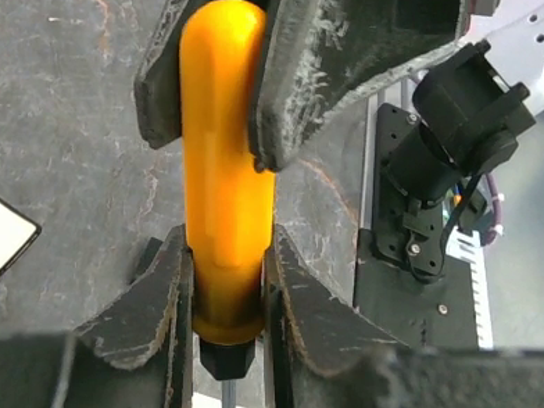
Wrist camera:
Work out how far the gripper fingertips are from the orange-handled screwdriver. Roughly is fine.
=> 5 centimeters
